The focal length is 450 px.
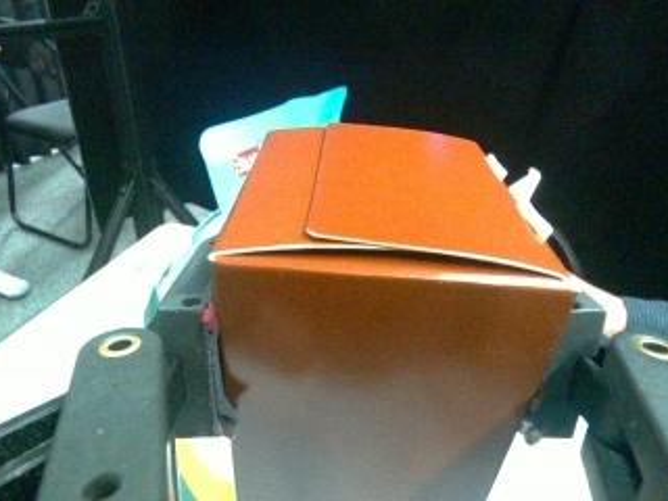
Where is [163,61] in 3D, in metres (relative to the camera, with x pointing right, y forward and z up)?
(-0.535, 1.399, 0.593)

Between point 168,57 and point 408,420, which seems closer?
point 408,420

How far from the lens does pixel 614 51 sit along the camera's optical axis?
1.006 metres

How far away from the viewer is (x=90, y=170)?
55.62 inches

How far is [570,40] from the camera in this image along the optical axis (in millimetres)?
1033

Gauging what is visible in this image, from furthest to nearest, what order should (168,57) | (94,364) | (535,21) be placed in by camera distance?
1. (168,57)
2. (535,21)
3. (94,364)

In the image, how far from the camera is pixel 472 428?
3.16 inches

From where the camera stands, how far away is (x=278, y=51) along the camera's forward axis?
129.5 cm

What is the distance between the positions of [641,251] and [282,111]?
3.877 feet

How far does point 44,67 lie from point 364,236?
1.808 m

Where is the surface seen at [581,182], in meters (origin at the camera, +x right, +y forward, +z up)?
(0.610, 1.138, 0.168)

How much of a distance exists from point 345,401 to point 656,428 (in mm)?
43

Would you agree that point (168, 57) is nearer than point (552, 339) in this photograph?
No

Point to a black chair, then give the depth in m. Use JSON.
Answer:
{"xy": [46, 134], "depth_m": 1.484}

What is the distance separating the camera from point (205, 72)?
1.406 meters

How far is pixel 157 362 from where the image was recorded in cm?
6.6

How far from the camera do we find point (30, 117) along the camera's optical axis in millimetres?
1536

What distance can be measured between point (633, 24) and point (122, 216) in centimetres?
144.7
